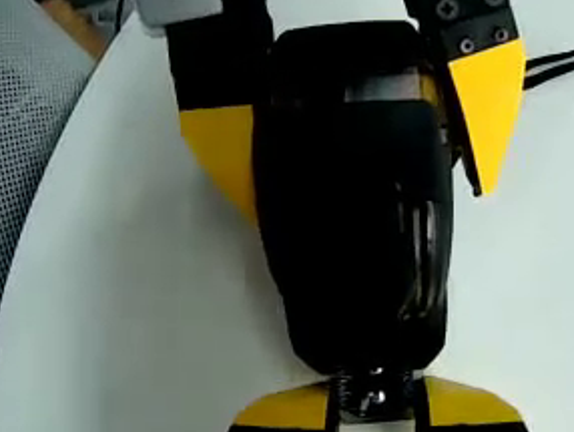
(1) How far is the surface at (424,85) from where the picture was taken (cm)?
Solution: Somewhere near 8 cm.
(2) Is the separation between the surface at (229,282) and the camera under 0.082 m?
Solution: No.
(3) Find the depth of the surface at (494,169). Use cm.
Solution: Looks like 11 cm.
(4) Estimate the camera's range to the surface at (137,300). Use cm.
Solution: 16 cm from the camera.
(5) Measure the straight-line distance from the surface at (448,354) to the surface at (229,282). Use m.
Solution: Just about 0.08 m.
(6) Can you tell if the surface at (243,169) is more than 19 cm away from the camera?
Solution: No.
